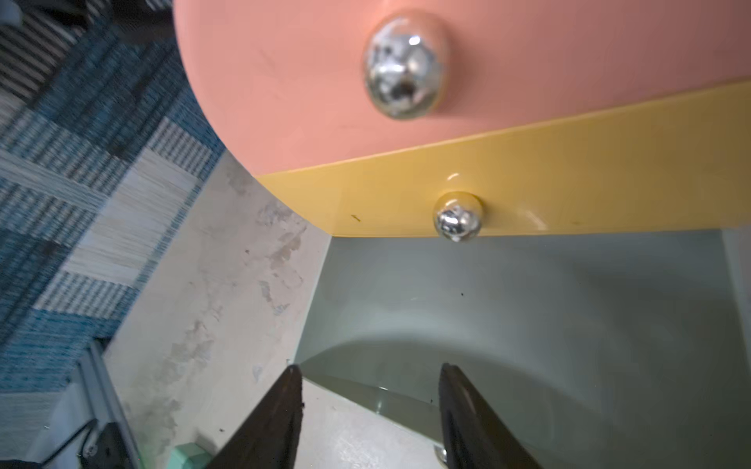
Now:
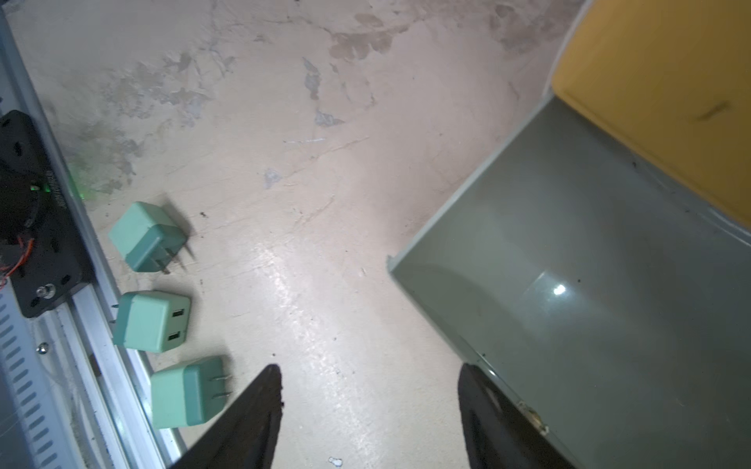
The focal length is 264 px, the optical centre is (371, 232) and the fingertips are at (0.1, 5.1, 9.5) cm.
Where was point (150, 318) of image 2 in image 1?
out of view
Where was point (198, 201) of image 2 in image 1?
[216, 421]
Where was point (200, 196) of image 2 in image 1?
[218, 416]
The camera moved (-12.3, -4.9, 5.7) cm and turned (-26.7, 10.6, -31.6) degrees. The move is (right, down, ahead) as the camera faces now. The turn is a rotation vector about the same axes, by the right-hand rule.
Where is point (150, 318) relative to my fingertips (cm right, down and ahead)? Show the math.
Same point in image 1: out of view, so can't triangulate
Depth ≈ 21.4 cm
Right of the camera ≈ -17.9 cm
Down from the camera ≈ 6.6 cm
From the fingertips = (right, down, depth) - fingertips = (-17.9, 6.6, 21.4) - (0.1, 5.1, 9.5) = (-18.0, 1.5, 11.9) cm
Would closing now pinch that exact spot? no
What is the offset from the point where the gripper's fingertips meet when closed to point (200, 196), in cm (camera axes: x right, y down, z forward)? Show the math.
Same point in image 1: (218, 416)
Lens distortion: small
Without the rotation = (218, 416) rotated by (26.7, -10.6, 31.6) degrees = (124, 173)
Shift in x = 124 - 200 = -76 px
Pixels from centre = 124 - 371 = -247 px
Depth = (focal length × move right - pixels from centre × move ahead) / shift = (264 × (-12.3) - (-247) × 5.7) / (-76) = (-3247.2 - (-1407.9)) / (-76) = -1839.3 / (-76) = 24.2 cm
Right of the camera ≈ -15.7 cm
Down from the camera ≈ -3.1 cm
From the fingertips = (right, down, depth) - fingertips = (-15.7, -3.1, 24.2) - (0.1, 5.1, 9.5) = (-15.8, -8.2, 14.7) cm
Would closing now pinch that exact spot? no
